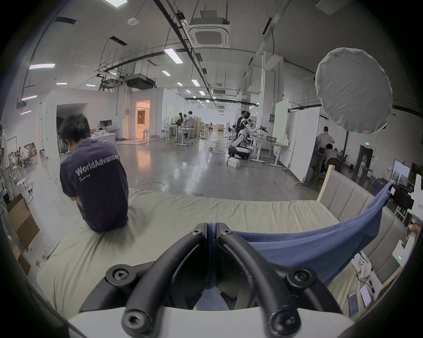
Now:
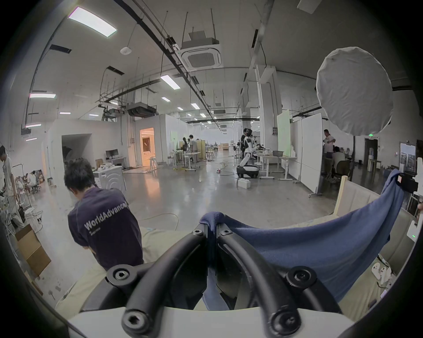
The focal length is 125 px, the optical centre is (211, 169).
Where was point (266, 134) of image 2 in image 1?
[262, 120]
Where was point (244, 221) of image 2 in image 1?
[229, 196]
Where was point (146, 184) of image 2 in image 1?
[137, 156]
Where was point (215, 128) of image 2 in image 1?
[213, 108]
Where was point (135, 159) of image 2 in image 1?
[128, 131]
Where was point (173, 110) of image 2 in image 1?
[172, 85]
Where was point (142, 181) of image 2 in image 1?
[133, 152]
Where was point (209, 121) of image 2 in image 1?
[207, 100]
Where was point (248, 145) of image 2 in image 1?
[244, 125]
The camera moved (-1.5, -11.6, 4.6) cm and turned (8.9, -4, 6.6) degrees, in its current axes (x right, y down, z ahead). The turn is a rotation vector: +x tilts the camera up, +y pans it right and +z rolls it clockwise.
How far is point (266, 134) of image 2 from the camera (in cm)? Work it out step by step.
In image 1: (262, 120)
Lens distortion: too large to triangulate
Depth by eye ≈ 515.6 cm
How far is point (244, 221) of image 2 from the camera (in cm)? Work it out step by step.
In image 1: (229, 196)
Lens distortion: too large to triangulate
Depth by eye ≈ 174.0 cm
